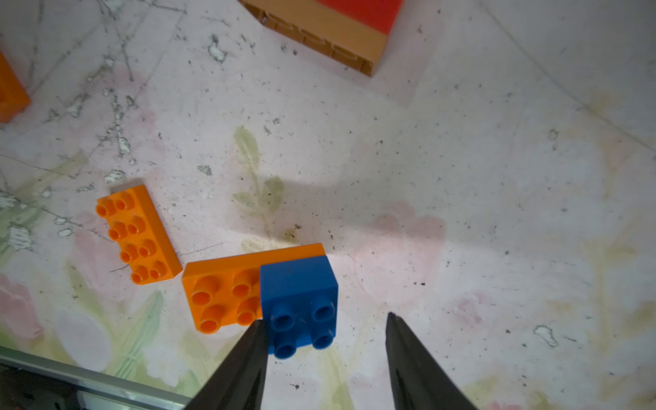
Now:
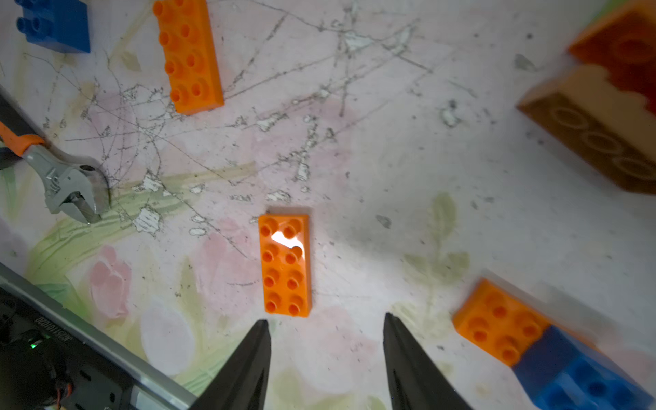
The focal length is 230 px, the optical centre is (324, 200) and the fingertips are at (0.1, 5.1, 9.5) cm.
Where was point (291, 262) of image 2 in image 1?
[134, 232]
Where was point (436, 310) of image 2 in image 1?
[274, 235]
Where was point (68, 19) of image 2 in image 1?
out of view
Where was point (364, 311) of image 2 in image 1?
[223, 256]
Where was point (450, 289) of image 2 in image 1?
[278, 213]
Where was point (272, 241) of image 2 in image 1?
[114, 218]
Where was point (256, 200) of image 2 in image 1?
[98, 186]
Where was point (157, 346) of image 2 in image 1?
[80, 349]
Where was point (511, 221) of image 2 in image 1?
[300, 135]
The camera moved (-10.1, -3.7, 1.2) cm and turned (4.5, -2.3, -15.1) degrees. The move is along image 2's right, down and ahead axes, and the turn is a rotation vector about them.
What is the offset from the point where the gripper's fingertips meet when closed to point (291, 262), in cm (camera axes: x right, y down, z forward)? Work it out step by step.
In image 1: (134, 232)
Lens distortion: small
Corrected for the turn = (134, 232) rotated by (-4.5, 2.3, 15.1) degrees = (144, 201)
Shift in x = 144 − 291 = -147 px
Pixels from centre = 144 − 324 = -180 px
Depth = (focal length × move right − pixels from centre × move ahead) ÷ shift = (230 × (-10.1) − (-180) × 1.2) ÷ (-147) = (-2323 − (-216)) ÷ (-147) = -2107 ÷ (-147) = 14.3 cm
Right of the camera ≈ -2.1 cm
Down from the camera ≈ 3.6 cm
Offset = (right, down, depth) − fingertips = (-2.1, 3.6, 14.3) − (0.1, 5.1, 9.5) = (-2.2, -1.5, 4.8) cm
Between the fingers? no
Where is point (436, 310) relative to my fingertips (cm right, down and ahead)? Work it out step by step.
In image 1: (274, 235)
Lens distortion: small
Corrected for the turn = (274, 235) rotated by (-4.5, 2.3, 15.1) degrees = (273, 240)
Shift in x = 273 − 436 = -163 px
Pixels from centre = 273 − 324 = -51 px
Depth = (focal length × move right − pixels from centre × move ahead) ÷ shift = (230 × (-10.1) − (-51) × 1.2) ÷ (-163) = (-2323 − (-61.2)) ÷ (-163) = -2261.8 ÷ (-163) = 13.9 cm
Right of the camera ≈ 6.7 cm
Down from the camera ≈ 6.2 cm
Offset = (right, down, depth) − fingertips = (6.7, 6.2, 13.9) − (0.1, 5.1, 9.5) = (6.6, 1.1, 4.4) cm
Between the fingers? no
